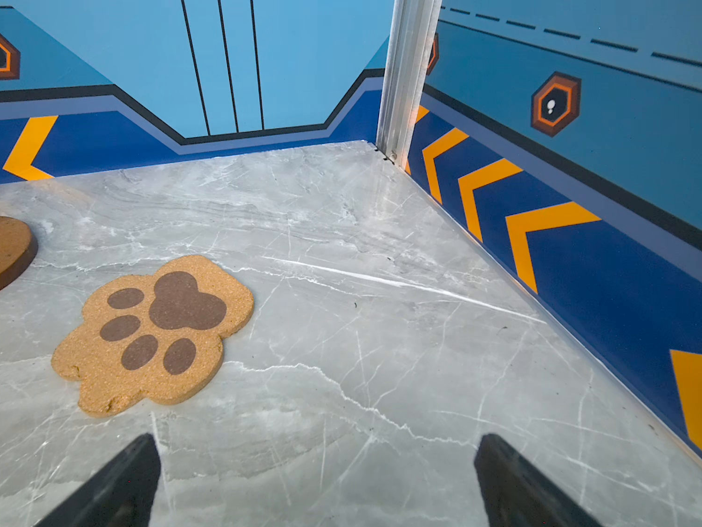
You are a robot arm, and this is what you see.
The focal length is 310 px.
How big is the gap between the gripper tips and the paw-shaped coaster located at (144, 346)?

Approximately 16.1 centimetres.

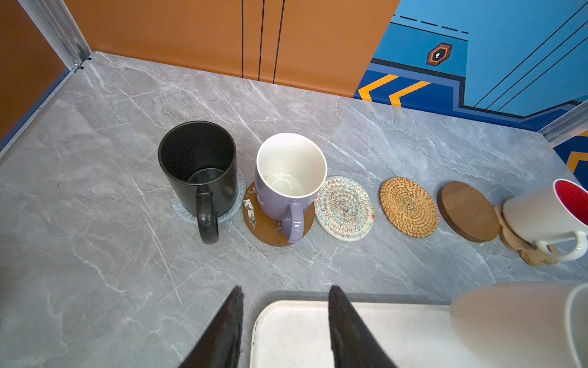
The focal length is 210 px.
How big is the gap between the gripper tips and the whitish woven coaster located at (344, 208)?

Approximately 25.9 centimetres.

